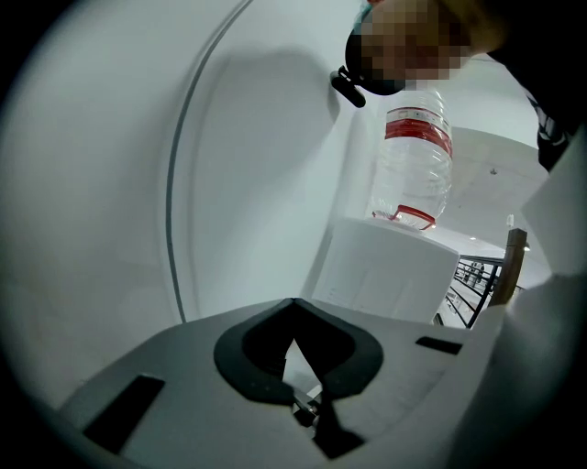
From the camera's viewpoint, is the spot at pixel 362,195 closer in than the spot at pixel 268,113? no
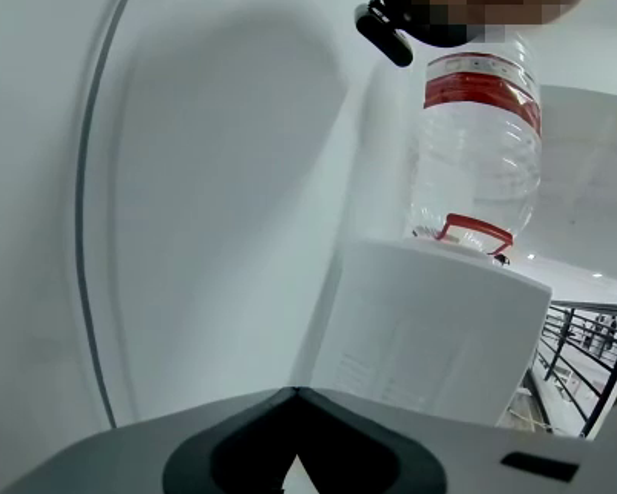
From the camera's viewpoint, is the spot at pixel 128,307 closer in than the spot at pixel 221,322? yes
